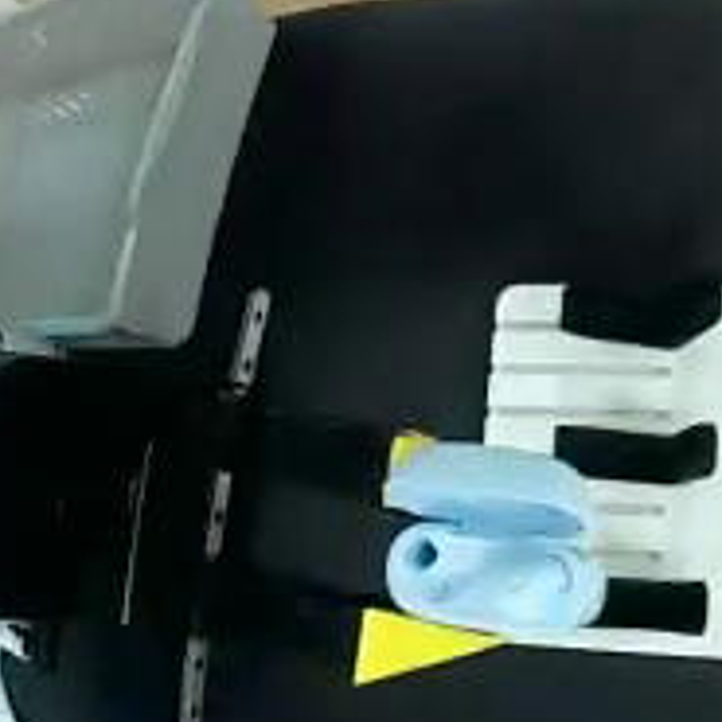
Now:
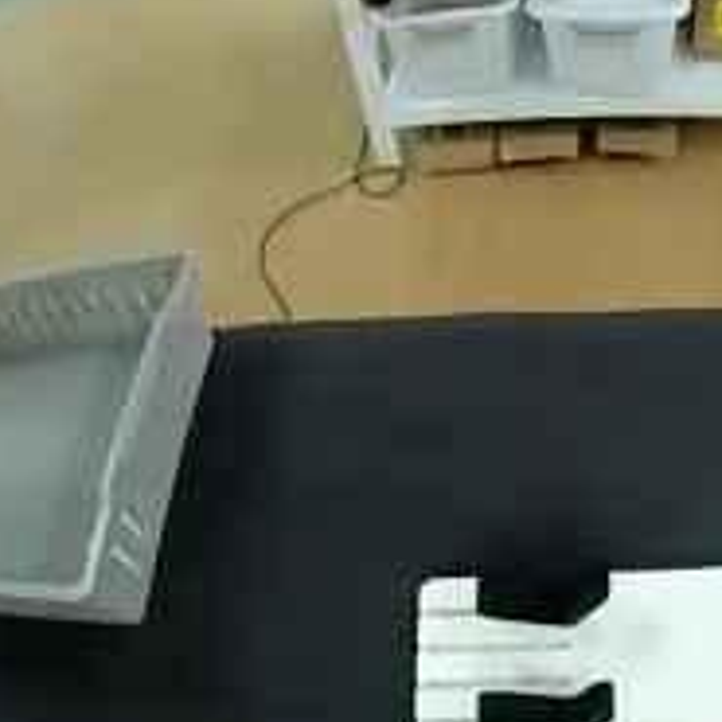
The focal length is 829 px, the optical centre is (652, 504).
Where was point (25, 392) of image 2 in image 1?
[72, 112]
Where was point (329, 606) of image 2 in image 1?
[394, 318]
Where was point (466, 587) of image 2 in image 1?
[551, 296]
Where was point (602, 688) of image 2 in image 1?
[704, 432]
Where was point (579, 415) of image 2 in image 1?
[701, 99]
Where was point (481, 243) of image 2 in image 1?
out of view
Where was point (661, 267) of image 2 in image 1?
out of view
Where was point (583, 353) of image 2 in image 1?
[709, 29]
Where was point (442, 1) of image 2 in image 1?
out of view
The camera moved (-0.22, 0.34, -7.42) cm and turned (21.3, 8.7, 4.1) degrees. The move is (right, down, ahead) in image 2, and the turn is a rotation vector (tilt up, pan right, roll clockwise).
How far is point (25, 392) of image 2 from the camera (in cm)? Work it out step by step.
Match in image 1: (72, 112)
Lens distortion: too large to triangulate
Depth ≈ 49.8 cm
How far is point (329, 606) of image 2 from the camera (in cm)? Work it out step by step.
Match in image 1: (394, 318)
Lens distortion: too large to triangulate
Depth ≈ 43.2 cm
